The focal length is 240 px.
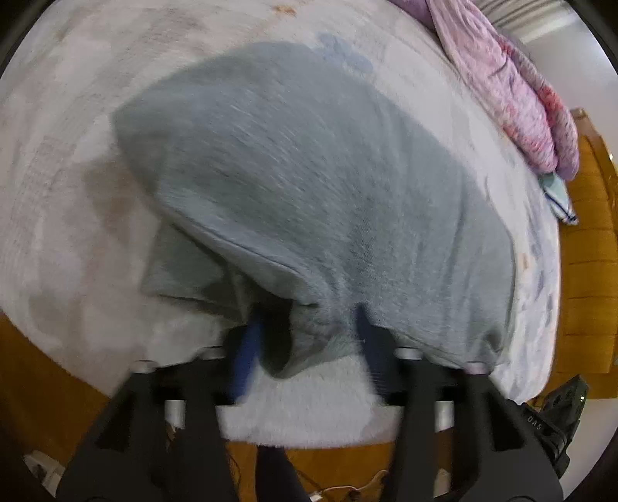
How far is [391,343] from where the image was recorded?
87mm

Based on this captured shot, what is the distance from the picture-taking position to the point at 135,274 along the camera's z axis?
0.12 meters

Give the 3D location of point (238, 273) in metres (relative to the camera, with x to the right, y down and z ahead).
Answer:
(-0.040, 0.013, 0.130)

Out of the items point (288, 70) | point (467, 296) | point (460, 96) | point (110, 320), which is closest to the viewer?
point (110, 320)

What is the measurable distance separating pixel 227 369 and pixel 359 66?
292 millimetres

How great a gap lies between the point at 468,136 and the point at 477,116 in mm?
134

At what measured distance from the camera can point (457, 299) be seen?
8.65 inches

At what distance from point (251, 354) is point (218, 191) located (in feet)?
0.28

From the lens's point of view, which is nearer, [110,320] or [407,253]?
[110,320]

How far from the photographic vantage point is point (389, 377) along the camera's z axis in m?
0.07

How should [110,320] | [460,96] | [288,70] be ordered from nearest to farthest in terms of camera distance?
[110,320]
[288,70]
[460,96]

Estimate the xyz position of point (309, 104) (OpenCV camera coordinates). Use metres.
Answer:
(0.001, -0.109, 0.153)

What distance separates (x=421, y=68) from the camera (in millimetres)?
268

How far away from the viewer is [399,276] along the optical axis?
178mm

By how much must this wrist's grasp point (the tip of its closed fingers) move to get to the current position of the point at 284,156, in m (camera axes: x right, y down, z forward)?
(-0.014, -0.090, 0.004)

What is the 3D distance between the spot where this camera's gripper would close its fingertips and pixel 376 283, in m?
0.06

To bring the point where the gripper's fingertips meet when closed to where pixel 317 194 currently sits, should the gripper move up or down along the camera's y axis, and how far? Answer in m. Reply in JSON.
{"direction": "up", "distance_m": 0.069}

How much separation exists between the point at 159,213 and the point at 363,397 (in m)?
0.21

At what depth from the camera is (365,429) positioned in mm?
171

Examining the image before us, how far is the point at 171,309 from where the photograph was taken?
0.409 feet

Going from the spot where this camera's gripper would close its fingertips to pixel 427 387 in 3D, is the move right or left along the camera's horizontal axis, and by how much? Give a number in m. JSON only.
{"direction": "right", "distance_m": 0.038}

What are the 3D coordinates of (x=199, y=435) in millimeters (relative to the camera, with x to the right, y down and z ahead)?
(-27, 46, 41)

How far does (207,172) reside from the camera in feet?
0.39

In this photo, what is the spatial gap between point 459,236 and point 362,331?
7.99 inches

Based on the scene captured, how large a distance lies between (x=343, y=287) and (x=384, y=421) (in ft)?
0.52

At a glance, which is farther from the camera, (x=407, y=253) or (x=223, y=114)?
(x=407, y=253)
